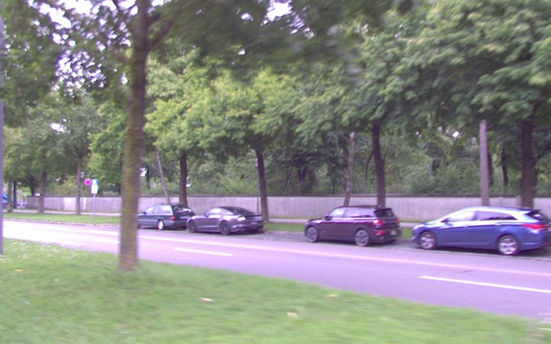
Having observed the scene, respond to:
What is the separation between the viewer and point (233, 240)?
75.0 feet

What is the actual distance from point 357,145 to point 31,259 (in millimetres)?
31520

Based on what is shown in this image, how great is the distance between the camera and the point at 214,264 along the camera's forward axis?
12.7 metres

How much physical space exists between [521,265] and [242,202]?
116 ft

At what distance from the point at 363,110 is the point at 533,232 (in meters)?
8.09

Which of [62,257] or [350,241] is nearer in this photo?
[62,257]

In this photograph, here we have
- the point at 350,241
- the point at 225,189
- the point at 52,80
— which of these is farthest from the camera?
the point at 225,189

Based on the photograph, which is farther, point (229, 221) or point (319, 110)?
point (229, 221)

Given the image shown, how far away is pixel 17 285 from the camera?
9.05 m

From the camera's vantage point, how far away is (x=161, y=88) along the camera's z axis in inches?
1187

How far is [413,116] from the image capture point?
721 inches

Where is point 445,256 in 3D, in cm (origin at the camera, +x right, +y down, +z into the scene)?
(526, 254, 1523)

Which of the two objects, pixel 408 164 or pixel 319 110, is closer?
pixel 319 110

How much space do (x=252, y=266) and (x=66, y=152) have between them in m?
37.6

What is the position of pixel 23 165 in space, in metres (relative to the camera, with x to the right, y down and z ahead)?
(-22.63, -0.56, 48.55)

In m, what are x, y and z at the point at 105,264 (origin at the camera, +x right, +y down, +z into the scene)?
(-3.29, 1.76, 10.29)

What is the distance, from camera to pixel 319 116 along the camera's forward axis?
2020 centimetres

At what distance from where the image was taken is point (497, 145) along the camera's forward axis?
113 feet

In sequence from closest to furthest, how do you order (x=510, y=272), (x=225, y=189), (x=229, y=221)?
(x=510, y=272)
(x=229, y=221)
(x=225, y=189)

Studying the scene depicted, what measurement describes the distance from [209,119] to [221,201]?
2529 centimetres

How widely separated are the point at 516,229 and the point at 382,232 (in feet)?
16.0

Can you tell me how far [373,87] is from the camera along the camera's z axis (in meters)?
18.5

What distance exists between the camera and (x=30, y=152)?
47906 mm
